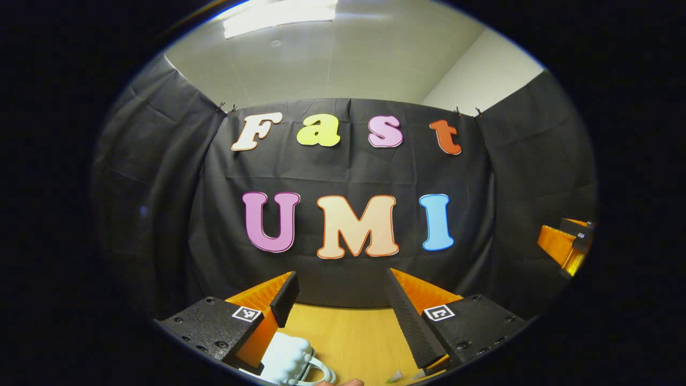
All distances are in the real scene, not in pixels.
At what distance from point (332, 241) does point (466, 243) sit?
626 mm

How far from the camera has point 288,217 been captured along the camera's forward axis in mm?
698

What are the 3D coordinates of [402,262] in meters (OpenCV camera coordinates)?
(0.261, 0.329, 0.656)

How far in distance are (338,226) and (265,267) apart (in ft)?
1.386

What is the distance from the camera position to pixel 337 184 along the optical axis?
747mm

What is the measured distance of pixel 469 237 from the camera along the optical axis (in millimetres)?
624

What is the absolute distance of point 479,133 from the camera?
32.84 inches

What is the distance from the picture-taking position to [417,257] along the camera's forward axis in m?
0.652

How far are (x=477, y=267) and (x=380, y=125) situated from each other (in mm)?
984

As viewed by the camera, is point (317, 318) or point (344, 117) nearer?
point (317, 318)

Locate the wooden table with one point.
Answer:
[353, 338]

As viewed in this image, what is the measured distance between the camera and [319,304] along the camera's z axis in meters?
0.648

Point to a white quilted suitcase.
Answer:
(286, 358)

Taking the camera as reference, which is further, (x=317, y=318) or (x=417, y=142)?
(x=417, y=142)

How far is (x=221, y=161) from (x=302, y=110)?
0.597m

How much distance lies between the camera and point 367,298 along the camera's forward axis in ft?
2.081

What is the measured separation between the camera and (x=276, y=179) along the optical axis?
768mm

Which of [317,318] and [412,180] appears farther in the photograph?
[412,180]

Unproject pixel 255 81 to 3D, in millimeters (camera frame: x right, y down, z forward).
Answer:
(-1512, -2268, 2075)
